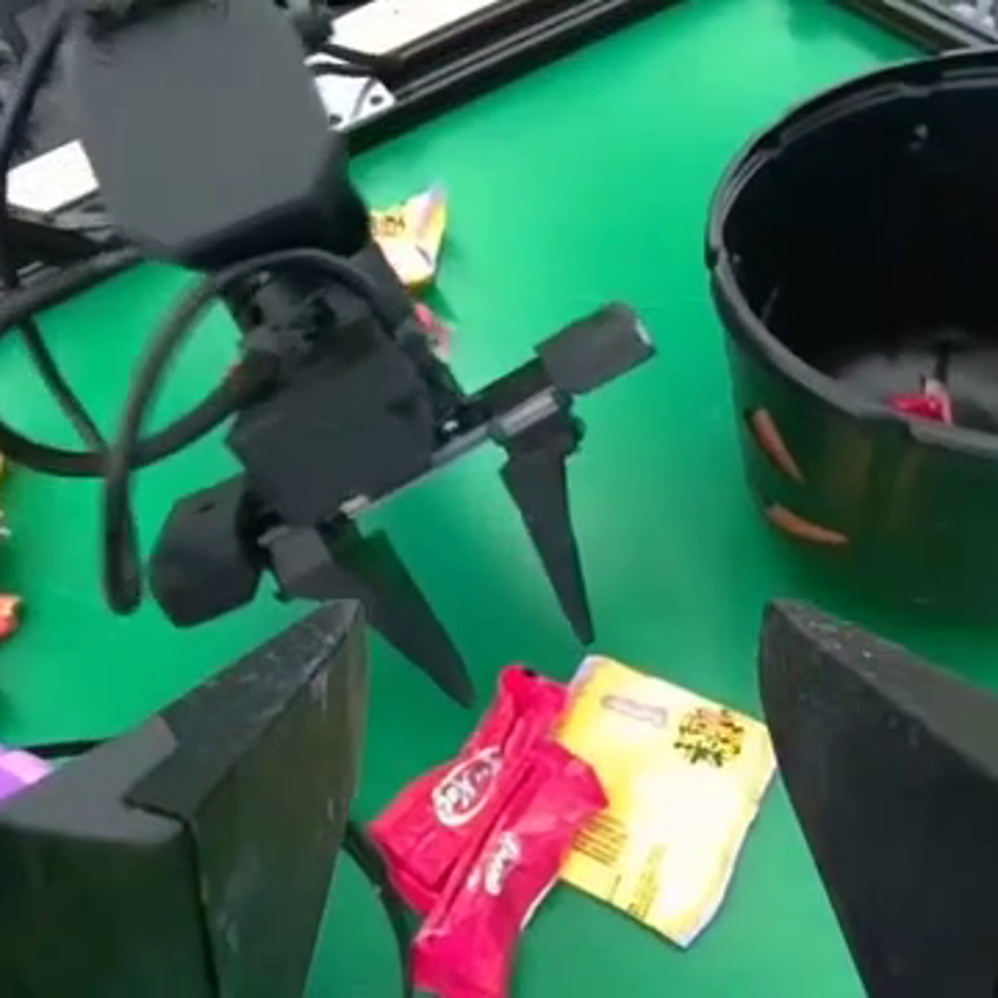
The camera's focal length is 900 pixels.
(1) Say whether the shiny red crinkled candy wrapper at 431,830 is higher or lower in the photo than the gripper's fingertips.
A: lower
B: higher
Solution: A
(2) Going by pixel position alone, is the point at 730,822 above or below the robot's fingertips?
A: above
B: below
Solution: B
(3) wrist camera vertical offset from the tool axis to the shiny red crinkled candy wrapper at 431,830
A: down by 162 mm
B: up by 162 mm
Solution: A
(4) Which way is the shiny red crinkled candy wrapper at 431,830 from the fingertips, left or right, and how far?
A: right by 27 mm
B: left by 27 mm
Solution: B
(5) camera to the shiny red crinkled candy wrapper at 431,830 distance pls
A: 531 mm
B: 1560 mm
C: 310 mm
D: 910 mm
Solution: C
